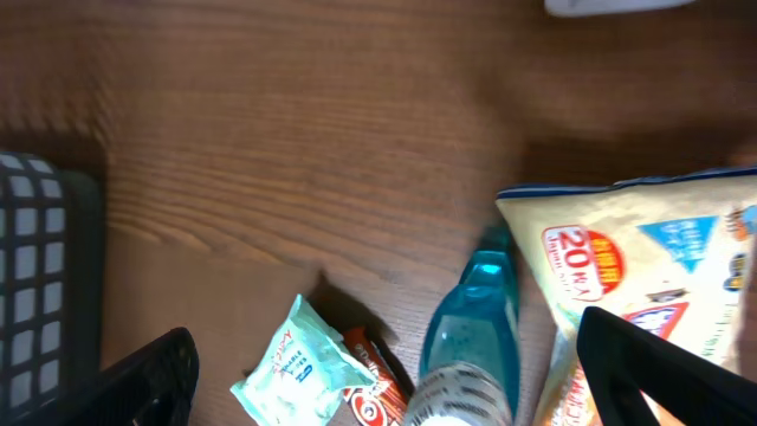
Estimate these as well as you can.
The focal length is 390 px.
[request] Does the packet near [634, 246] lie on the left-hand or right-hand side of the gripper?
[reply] For the packet near [634, 246], it's right.
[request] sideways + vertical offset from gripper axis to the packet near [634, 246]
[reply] Shift 124 mm right and 20 mm down.
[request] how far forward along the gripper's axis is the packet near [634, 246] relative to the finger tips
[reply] That'd be 88 mm.
